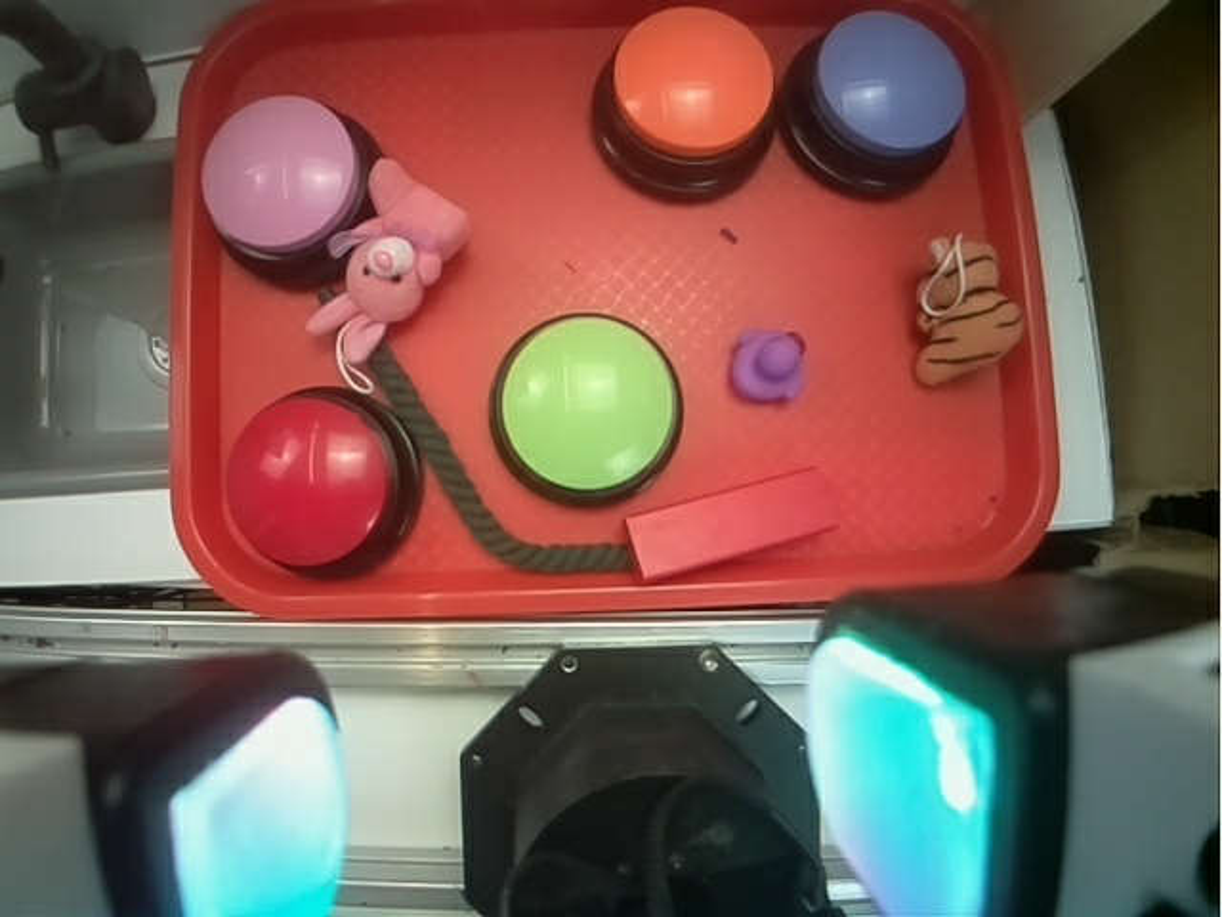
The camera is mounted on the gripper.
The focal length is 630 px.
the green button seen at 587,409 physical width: 3.2 inches.
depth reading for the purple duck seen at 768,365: 10.7 inches.
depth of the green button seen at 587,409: 10.3 inches.
